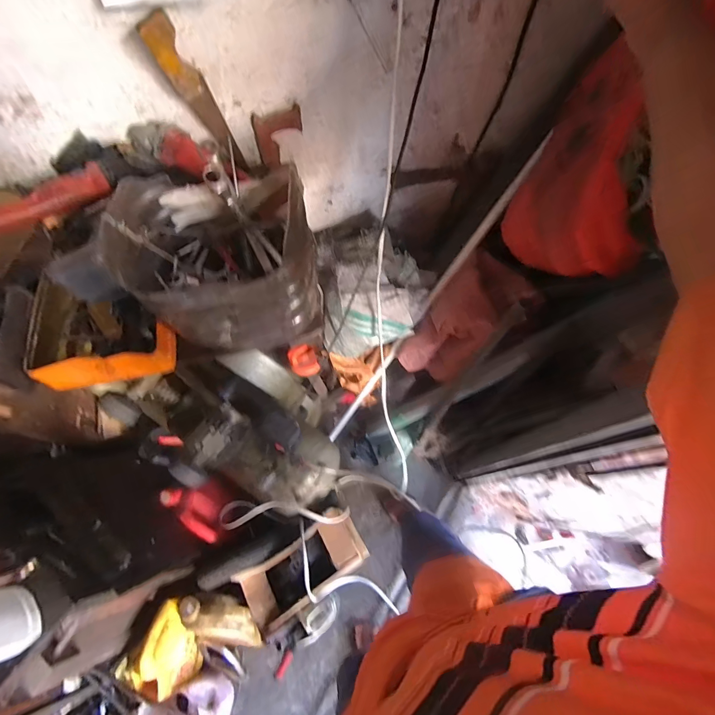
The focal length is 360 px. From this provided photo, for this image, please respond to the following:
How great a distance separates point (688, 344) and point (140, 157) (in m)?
0.860

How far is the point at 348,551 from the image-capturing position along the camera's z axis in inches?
40.47

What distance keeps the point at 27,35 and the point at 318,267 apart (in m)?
0.641

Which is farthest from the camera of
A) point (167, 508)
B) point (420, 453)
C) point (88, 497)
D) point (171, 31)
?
point (420, 453)

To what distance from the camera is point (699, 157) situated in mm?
226

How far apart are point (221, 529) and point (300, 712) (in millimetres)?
581

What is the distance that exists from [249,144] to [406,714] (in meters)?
0.942

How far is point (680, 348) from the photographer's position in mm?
221

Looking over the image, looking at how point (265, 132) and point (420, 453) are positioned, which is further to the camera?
point (420, 453)

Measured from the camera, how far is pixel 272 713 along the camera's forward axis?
105.7 centimetres

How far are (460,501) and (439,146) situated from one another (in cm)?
106.5

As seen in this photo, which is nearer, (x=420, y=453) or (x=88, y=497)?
(x=88, y=497)

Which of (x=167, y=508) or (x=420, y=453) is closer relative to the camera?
(x=167, y=508)

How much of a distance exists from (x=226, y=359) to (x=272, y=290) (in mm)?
334

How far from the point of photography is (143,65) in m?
0.629

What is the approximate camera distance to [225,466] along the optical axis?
3.507 feet

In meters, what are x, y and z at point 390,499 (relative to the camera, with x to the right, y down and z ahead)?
(0.120, 0.513, 1.291)

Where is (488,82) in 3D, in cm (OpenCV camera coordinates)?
(27.6, -58.0, 75.5)

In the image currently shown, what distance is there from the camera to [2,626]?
1.802 ft

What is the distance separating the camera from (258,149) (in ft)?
2.581

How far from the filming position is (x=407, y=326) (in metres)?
0.949

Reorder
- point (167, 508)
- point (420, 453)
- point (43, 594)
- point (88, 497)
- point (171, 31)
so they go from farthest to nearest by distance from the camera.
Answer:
1. point (420, 453)
2. point (167, 508)
3. point (88, 497)
4. point (43, 594)
5. point (171, 31)

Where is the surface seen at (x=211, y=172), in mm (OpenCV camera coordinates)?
(-211, -268, 519)
